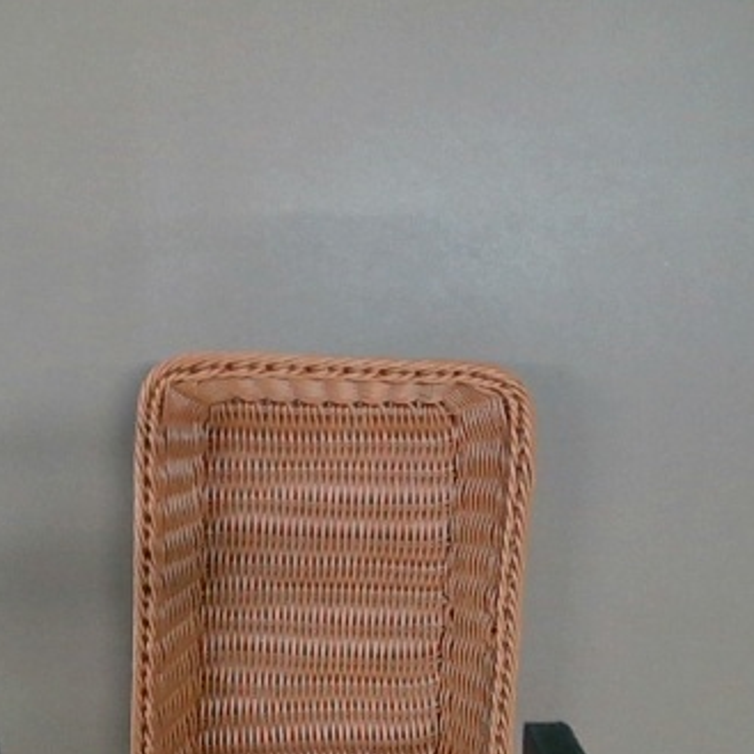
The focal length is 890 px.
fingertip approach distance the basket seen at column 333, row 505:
0.438 meters
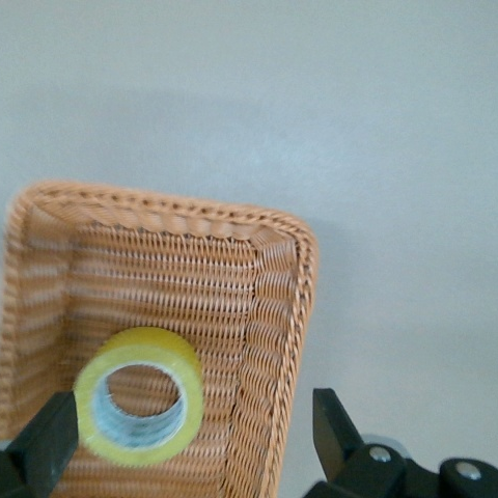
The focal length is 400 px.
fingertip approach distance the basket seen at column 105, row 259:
0.205 meters
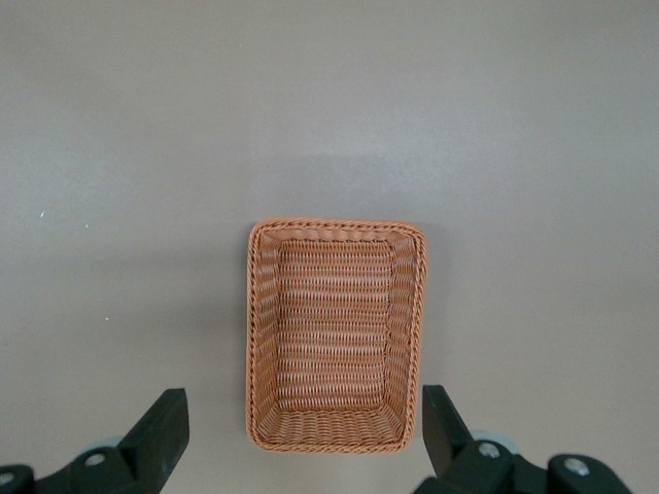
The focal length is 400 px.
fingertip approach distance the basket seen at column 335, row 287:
0.437 meters
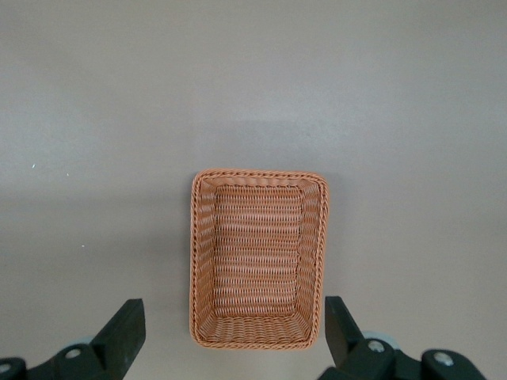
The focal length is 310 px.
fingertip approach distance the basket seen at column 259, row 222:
0.438 meters
